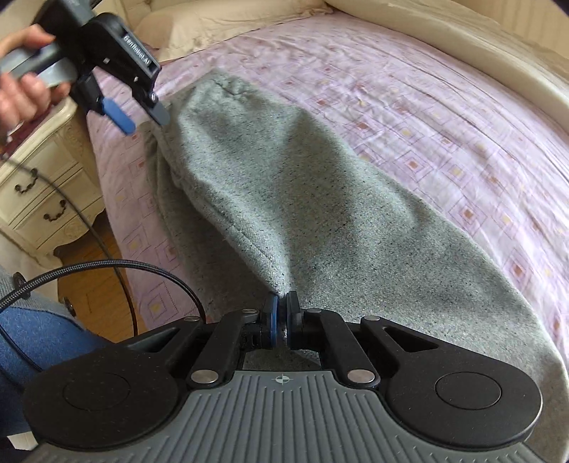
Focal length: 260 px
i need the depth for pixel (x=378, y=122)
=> 29.7 centimeters
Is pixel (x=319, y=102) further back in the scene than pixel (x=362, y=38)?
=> no
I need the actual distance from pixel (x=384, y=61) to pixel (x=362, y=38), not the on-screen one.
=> 16.4 centimeters
